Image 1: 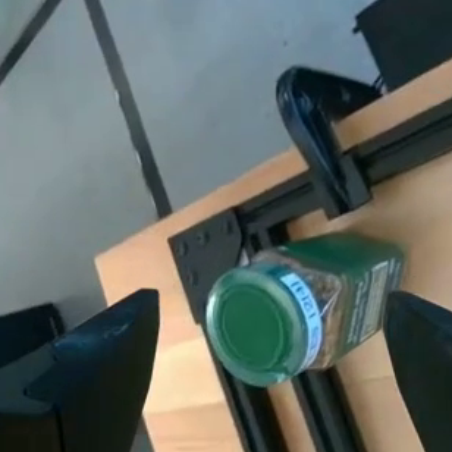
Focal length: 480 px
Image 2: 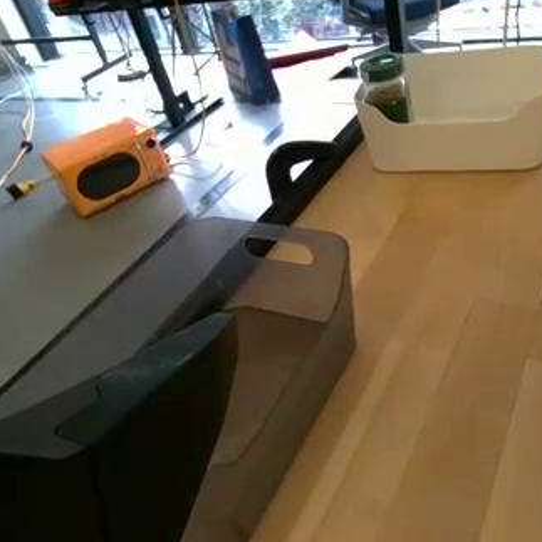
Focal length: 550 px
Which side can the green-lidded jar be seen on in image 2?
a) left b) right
b
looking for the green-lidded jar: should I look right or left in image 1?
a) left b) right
b
